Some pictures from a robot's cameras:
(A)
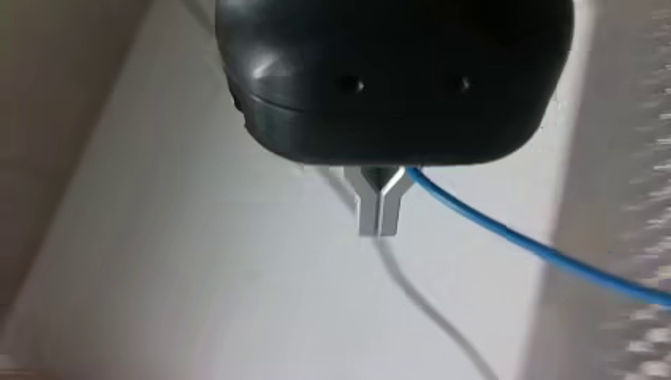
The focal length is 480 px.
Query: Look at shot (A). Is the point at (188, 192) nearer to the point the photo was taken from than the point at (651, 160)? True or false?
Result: False.
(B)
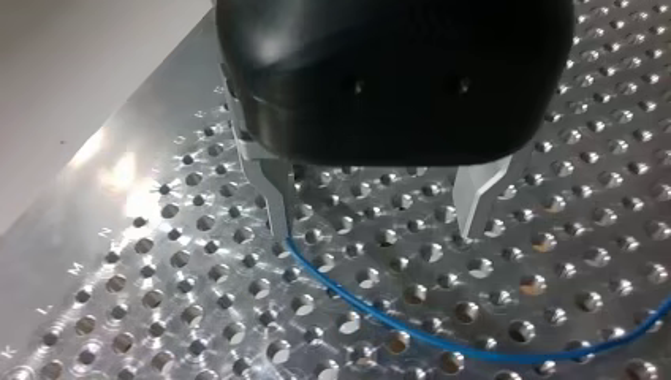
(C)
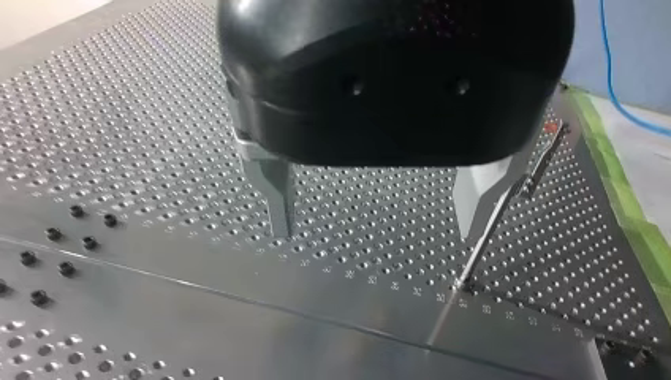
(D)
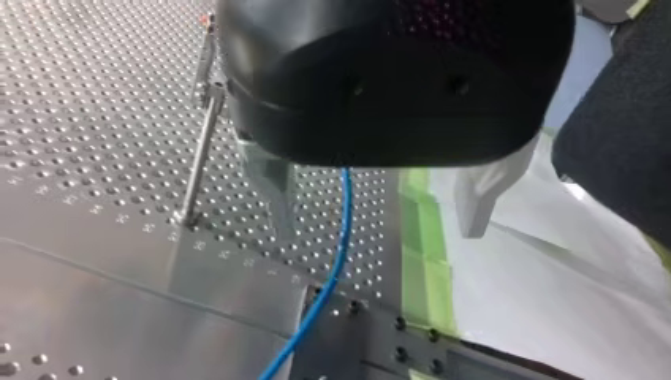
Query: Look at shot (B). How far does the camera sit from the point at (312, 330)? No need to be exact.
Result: 0.19 m.
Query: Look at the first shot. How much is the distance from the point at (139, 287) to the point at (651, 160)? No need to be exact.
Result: 0.50 m.
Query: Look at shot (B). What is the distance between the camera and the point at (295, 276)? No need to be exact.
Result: 0.20 m.
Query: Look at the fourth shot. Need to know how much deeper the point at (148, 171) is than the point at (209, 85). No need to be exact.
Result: 0.10 m.
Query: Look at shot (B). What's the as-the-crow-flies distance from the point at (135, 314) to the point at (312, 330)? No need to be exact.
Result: 0.08 m.
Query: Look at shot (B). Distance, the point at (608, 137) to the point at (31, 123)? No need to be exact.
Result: 0.31 m.
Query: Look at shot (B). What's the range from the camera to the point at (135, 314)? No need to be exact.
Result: 0.20 m.
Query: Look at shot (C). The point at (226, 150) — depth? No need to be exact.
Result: 0.53 m.
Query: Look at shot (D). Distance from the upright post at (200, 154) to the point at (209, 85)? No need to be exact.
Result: 0.06 m.
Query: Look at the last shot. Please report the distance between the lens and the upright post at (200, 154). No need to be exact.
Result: 0.35 m.
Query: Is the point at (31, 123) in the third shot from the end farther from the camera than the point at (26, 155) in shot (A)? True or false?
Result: False.
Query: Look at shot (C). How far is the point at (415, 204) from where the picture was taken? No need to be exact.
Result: 0.51 m.
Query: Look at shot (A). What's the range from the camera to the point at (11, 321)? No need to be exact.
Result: 0.60 m.
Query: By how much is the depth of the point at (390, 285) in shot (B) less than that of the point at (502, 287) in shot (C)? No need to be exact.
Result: 0.24 m.
